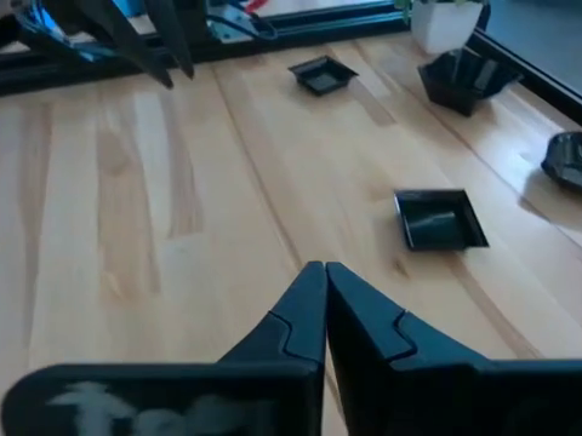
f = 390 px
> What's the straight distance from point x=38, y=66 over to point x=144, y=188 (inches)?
approx. 10.1 inches
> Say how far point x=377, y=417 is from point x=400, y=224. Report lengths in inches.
approx. 10.7 inches
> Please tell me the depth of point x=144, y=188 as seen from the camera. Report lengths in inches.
approx. 14.1 inches
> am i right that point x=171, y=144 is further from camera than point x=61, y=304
yes
